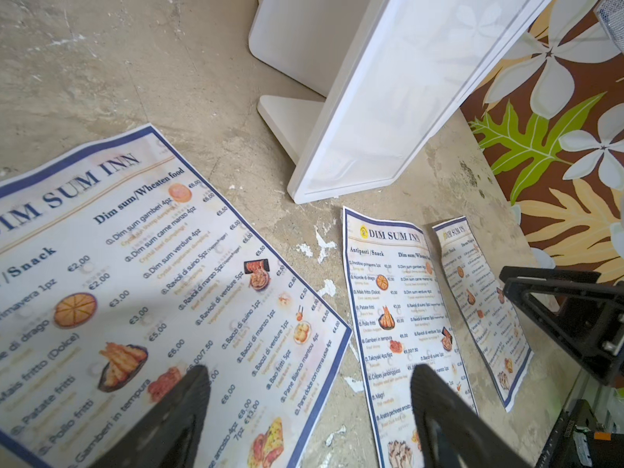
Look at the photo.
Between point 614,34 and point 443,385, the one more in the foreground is point 443,385.
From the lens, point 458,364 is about 0.268 metres away.
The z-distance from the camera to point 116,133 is 0.165 metres.
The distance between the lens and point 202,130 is 0.202 metres.
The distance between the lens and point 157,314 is 0.142 metres.
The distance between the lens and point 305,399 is 0.169 metres.
